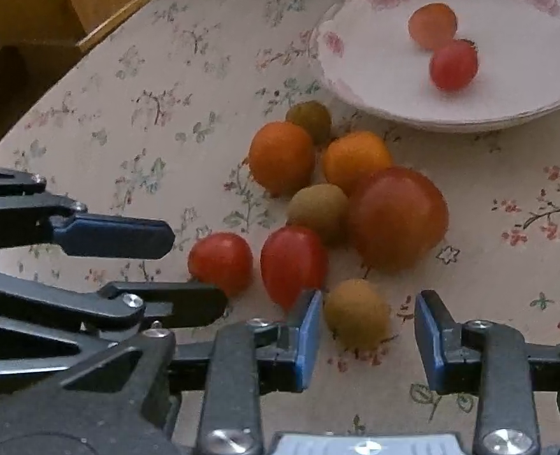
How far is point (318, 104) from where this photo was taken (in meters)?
0.257

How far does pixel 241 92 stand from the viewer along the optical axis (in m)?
0.319

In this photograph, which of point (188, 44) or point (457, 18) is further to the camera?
point (188, 44)

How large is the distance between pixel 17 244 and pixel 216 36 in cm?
26.9

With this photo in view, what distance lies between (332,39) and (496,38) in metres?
0.109

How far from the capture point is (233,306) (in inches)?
8.59

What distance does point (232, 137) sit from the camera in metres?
0.292

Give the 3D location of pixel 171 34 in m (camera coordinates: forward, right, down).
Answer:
(0.406, -0.106, -0.173)

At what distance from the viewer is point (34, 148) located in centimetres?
35.4

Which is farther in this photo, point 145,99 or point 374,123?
point 145,99

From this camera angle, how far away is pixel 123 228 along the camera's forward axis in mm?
199

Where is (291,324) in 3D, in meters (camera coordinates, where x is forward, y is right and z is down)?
(0.112, 0.002, 0.023)

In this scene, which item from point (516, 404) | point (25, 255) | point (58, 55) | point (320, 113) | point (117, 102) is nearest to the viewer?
point (516, 404)

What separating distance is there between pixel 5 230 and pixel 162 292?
0.235 ft

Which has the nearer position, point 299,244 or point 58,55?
point 299,244

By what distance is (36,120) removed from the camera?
0.379 metres

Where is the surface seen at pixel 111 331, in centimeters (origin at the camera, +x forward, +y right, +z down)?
(14.1, -5.4, 3.3)

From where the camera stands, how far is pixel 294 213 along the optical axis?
218mm

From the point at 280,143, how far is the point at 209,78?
14.1cm

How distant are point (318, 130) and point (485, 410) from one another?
209mm

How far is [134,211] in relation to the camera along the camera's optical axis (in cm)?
27.7

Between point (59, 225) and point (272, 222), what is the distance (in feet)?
0.351

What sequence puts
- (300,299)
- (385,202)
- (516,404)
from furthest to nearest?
1. (385,202)
2. (300,299)
3. (516,404)
